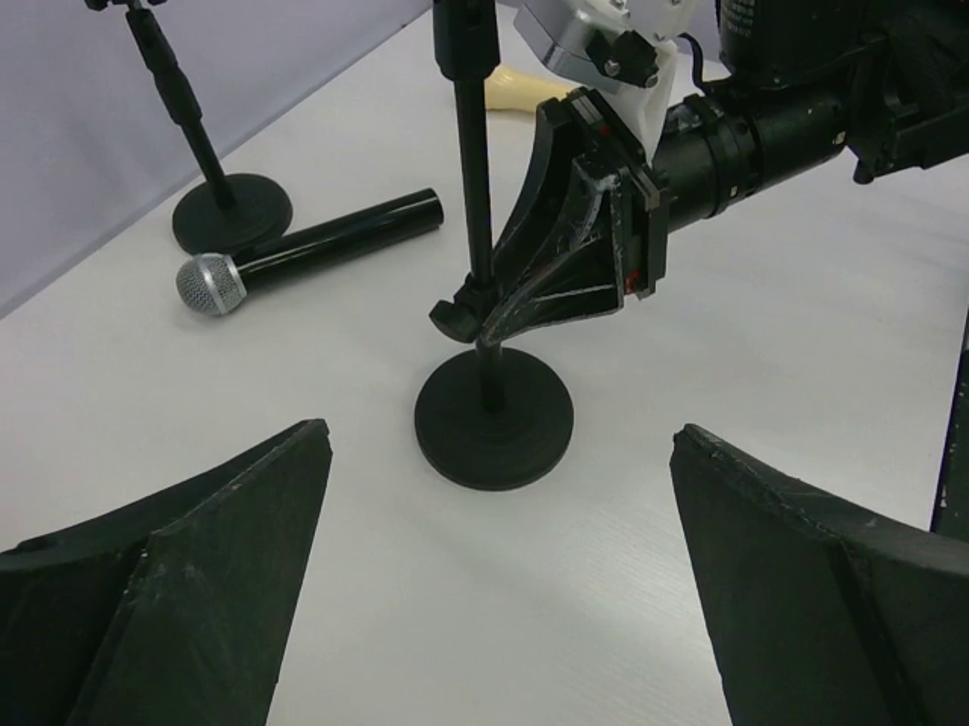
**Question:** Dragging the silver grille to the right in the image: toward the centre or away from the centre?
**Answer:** toward the centre

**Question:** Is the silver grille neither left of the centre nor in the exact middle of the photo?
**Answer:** no

